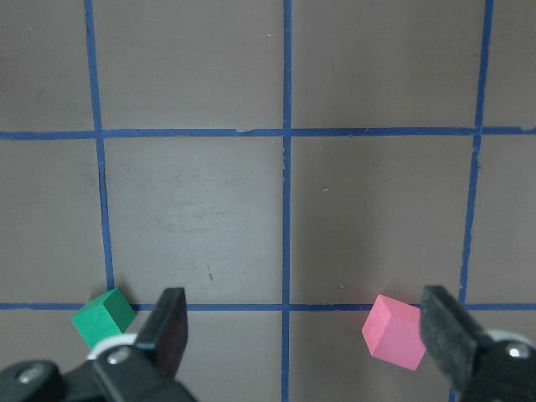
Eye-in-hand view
[request] After mirroring the image top-to-bottom, is the pink cube at (x=389, y=331) on the left or right side?
[reply] right
[request] Would the green cube at (x=106, y=316) have to shift left in the image to move horizontally toward the pink cube at (x=389, y=331)?
[reply] no
